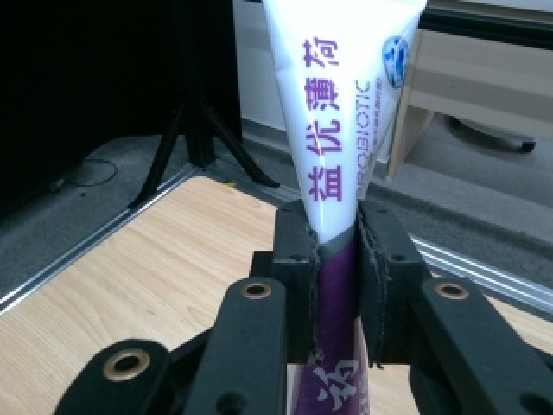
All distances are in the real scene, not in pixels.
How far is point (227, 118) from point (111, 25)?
528 mm

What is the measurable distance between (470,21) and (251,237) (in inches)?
27.90

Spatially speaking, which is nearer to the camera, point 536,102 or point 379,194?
point 536,102

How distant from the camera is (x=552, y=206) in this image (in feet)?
4.405

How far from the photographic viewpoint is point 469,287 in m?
0.071

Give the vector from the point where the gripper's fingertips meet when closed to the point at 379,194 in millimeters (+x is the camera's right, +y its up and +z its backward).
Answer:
(387, 59, -1329)

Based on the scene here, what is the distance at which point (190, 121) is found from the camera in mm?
1477

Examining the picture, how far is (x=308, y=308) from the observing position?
7.8 centimetres

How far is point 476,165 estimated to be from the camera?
5.101ft

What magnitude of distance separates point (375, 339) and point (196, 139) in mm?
1510

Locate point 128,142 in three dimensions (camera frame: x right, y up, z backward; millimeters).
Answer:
(-698, 308, -1821)

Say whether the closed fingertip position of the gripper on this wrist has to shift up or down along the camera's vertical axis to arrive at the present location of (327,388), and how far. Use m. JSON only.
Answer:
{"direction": "down", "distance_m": 0.037}

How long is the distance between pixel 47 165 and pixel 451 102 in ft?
4.826

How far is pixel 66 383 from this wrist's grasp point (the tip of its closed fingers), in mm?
348

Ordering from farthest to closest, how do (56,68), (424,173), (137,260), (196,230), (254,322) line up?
(424,173)
(56,68)
(196,230)
(137,260)
(254,322)

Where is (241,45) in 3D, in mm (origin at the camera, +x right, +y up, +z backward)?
(-140, 653, -1524)

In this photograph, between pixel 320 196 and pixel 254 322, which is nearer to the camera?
pixel 254 322

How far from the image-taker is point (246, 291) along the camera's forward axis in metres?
0.073

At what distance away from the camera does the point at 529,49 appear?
3.353 feet

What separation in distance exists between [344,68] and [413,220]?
1.336 meters

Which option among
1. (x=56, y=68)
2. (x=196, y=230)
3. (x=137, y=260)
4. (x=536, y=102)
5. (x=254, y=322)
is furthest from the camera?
(x=56, y=68)

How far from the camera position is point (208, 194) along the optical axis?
21.44 inches

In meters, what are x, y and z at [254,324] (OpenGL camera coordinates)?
(-0.003, -0.020, -0.063)

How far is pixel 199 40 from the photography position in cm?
131.7

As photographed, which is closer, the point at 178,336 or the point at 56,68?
the point at 178,336

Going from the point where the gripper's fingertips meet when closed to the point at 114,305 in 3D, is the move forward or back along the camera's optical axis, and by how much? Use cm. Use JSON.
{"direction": "forward", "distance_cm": 29.8}

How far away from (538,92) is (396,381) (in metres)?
1.112
